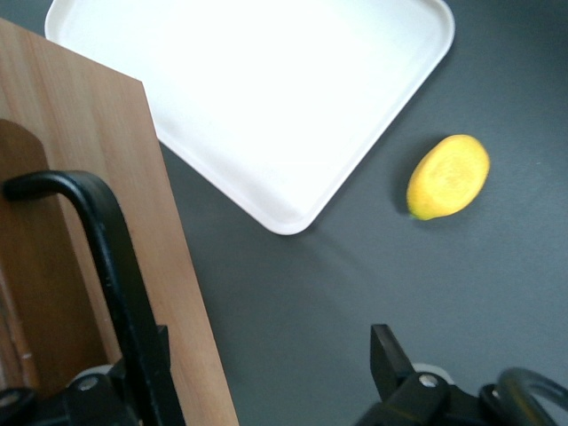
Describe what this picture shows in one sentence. A white tray with rounded corners and a yellow, lemon-like object lie on a dark grey surface, with a wooden piece at the left and black curved bars and fittings along the lower edge.
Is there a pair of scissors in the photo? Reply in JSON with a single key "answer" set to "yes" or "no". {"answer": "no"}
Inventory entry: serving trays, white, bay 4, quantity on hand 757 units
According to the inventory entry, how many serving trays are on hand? There are 757 units on hand.
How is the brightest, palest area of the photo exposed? Very bright, nearly washed out
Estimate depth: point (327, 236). 37.1 cm.
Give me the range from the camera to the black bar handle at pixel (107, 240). 10.5 cm.
